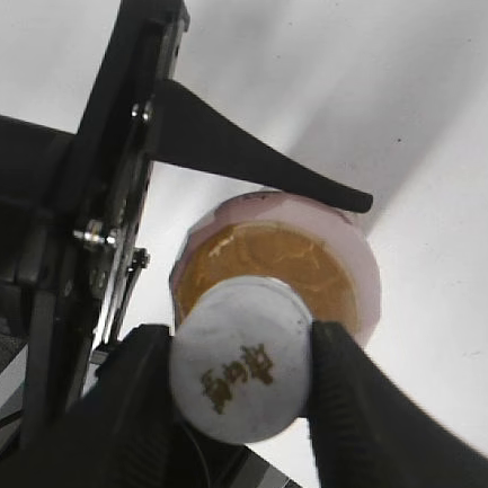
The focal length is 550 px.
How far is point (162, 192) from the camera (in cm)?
33.8
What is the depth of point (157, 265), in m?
0.347
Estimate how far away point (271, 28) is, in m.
0.308
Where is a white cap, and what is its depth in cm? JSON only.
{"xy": [242, 361], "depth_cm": 10.7}
